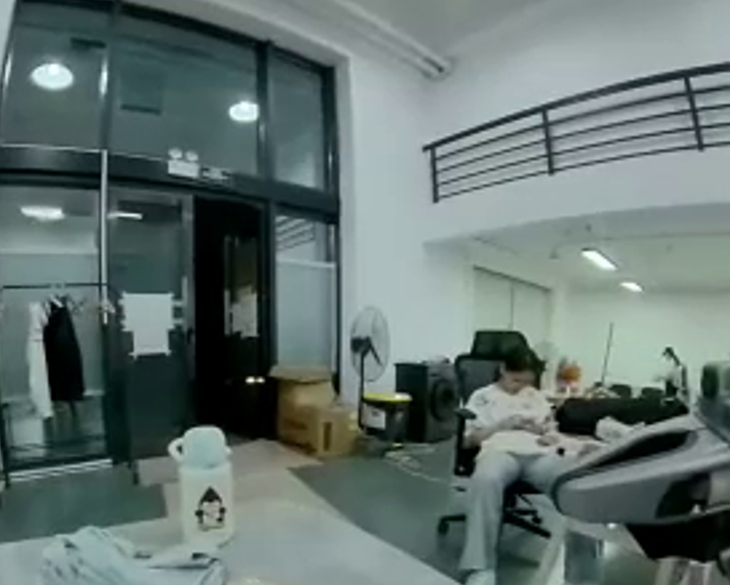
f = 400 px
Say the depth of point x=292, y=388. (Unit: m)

roughly 3.65 m

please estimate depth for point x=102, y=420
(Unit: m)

roughly 2.79 m

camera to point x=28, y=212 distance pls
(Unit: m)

roughly 2.63 m

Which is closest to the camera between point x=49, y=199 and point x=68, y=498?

point x=68, y=498

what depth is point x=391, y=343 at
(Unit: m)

roughly 4.79 m

